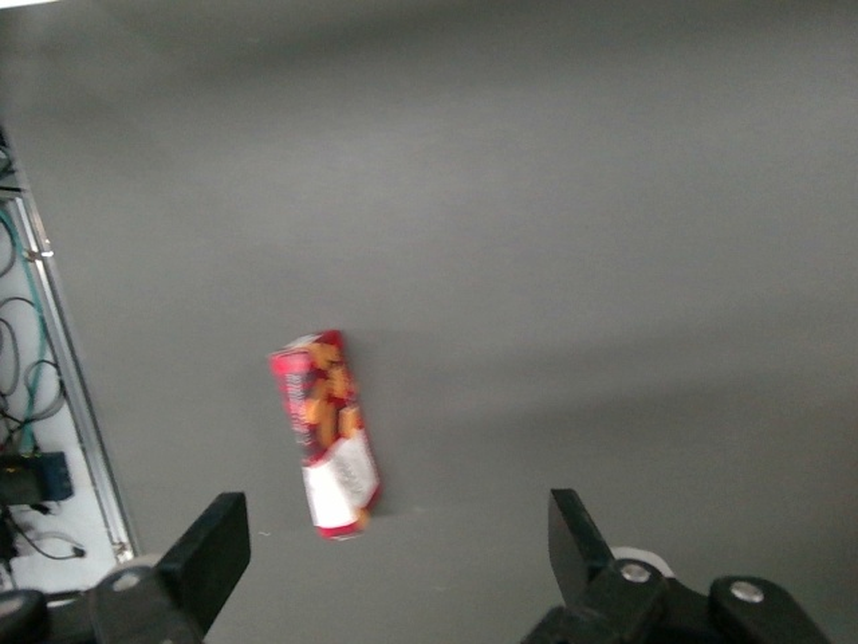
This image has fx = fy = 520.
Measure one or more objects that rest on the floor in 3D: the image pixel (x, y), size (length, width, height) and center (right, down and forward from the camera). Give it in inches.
- red snack box: [314, 379], [8.4, 2.1, 4.3], [-4.4, 4.6, 23.2] in

